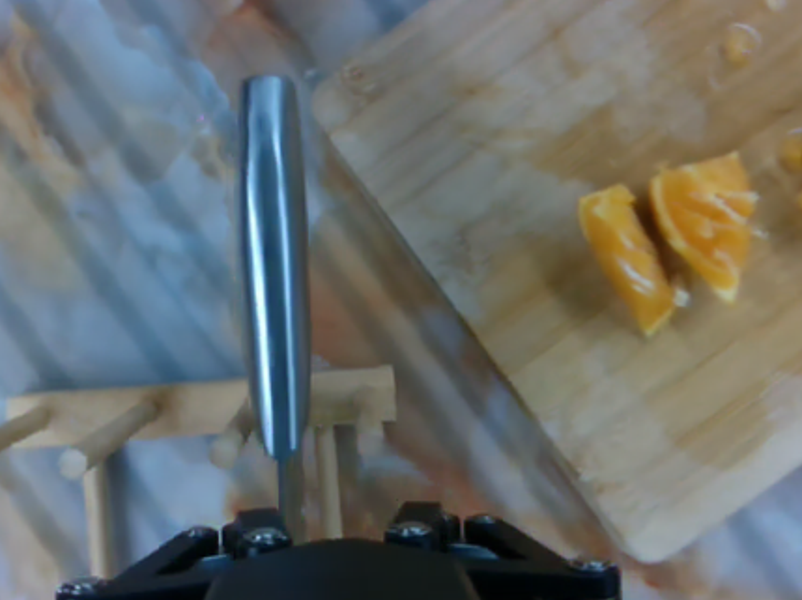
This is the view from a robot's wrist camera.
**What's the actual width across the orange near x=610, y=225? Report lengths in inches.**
0.8 in

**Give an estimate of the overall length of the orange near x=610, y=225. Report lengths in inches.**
2.3 in

